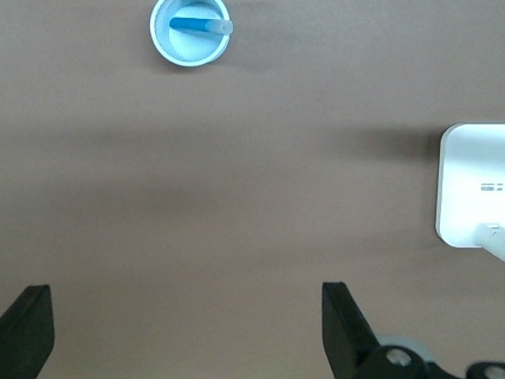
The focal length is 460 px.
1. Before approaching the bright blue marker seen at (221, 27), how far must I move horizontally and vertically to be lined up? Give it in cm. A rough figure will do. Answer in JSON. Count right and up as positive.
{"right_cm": 2, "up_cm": 13}
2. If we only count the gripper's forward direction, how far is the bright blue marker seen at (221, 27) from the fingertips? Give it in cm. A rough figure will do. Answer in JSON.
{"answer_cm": 36}
